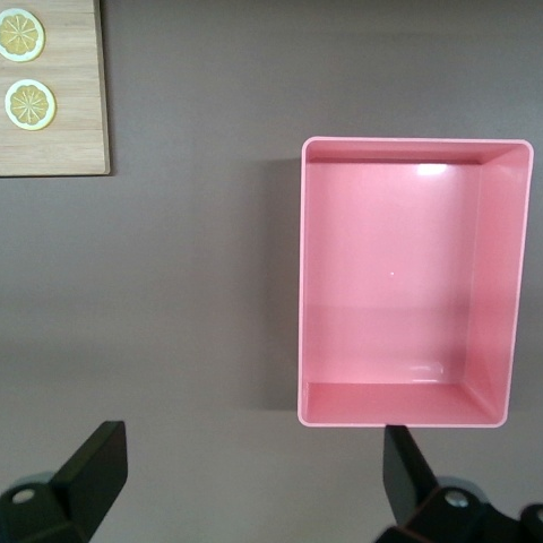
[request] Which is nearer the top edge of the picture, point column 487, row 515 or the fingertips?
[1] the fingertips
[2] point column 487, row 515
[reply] [1]
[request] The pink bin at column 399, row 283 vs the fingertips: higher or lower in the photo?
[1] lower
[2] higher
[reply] [2]
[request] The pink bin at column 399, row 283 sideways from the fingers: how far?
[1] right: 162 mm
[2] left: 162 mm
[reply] [1]
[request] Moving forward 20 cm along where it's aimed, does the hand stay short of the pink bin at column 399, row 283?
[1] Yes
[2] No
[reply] [1]
